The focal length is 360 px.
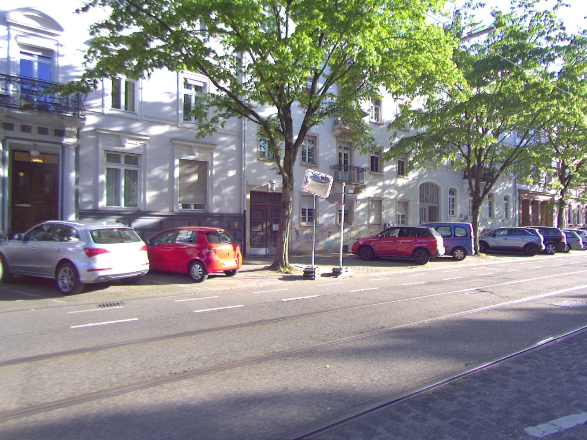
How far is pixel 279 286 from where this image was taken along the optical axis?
32.9 feet

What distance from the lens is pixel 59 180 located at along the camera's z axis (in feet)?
43.4

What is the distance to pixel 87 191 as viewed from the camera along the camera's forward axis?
1385 centimetres

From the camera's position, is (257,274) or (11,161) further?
(11,161)

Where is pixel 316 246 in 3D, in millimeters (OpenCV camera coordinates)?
(1270, 1401, 19662)

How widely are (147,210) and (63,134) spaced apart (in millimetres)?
3850

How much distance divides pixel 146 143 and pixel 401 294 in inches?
465

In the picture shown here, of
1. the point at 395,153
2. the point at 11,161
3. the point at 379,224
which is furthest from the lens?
the point at 379,224

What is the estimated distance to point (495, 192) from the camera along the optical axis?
98.6ft

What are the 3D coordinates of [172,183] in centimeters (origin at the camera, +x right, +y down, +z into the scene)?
(-515, -150, 1552)

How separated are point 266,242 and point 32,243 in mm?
10553

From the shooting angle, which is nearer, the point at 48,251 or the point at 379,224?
the point at 48,251

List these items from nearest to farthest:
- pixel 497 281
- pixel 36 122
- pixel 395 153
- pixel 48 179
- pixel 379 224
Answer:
pixel 497 281 → pixel 36 122 → pixel 48 179 → pixel 395 153 → pixel 379 224

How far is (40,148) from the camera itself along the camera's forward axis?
14.6 m

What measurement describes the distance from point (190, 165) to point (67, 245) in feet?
26.8

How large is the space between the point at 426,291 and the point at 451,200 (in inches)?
812

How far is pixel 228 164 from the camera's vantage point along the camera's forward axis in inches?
668

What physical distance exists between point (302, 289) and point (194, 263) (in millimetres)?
3193

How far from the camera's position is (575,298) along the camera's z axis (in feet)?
24.9

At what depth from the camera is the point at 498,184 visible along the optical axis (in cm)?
3035

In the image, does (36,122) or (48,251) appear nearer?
(48,251)

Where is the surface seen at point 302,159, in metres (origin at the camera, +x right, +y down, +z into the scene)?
(0.53, -3.19, 19.75)

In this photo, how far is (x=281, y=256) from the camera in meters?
12.7
